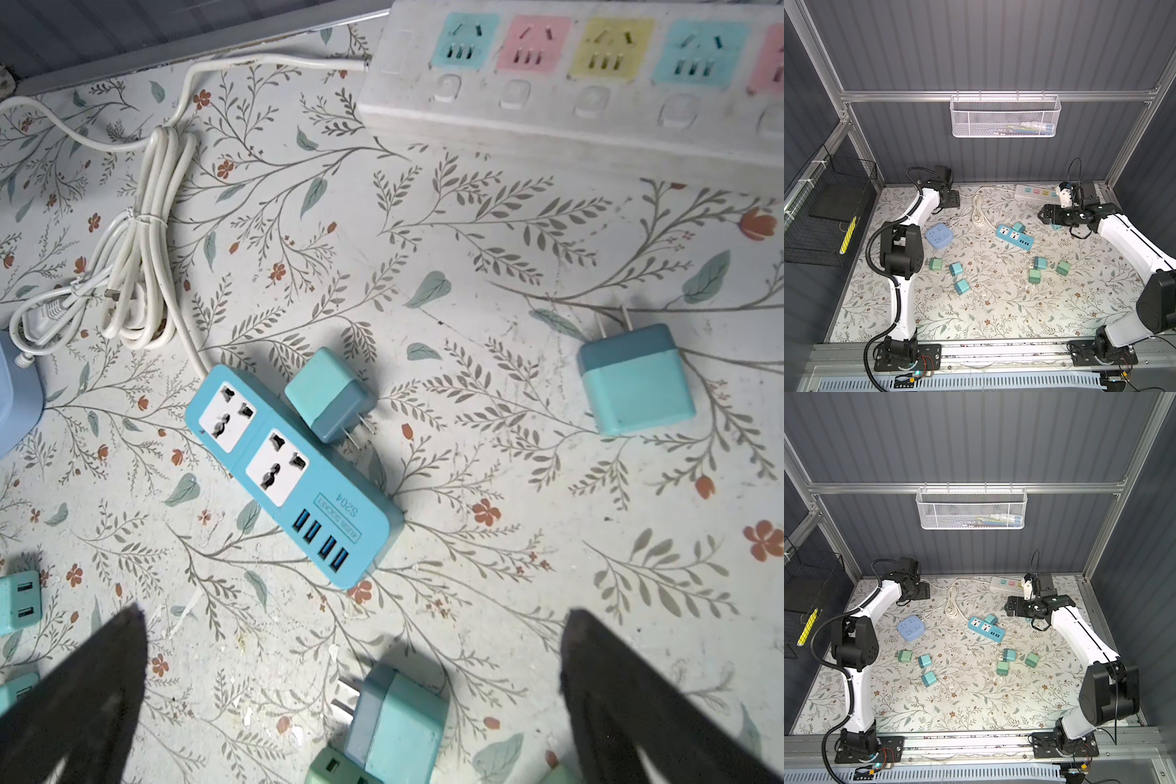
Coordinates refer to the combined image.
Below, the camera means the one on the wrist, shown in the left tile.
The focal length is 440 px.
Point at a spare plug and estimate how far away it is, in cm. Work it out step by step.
Position in the image: (327, 393)
Endpoints: (301, 369), (356, 425)
Size in pixels = sqrt((356 - 301)^2 + (425 - 369)^2) = 78 px
Actual size: about 4.8 cm
Depth = focal length * actual size / size in pixels = 440 * 4.8 / 78 = 27.1 cm
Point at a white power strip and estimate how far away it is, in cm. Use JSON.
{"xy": [700, 103], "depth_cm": 22.1}
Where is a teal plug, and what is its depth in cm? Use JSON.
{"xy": [636, 384], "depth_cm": 21.5}
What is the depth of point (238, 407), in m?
0.288
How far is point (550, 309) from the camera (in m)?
0.260
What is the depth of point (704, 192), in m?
0.241
